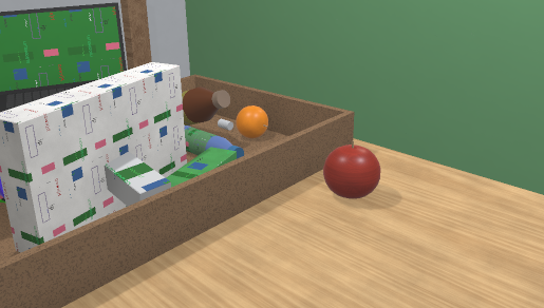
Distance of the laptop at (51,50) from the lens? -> The camera is 4.2 ft from the laptop at (51,50).
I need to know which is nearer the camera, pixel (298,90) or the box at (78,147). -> The box at (78,147) is nearer the lens.
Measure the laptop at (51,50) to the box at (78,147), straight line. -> That's roughly 2.4 ft.
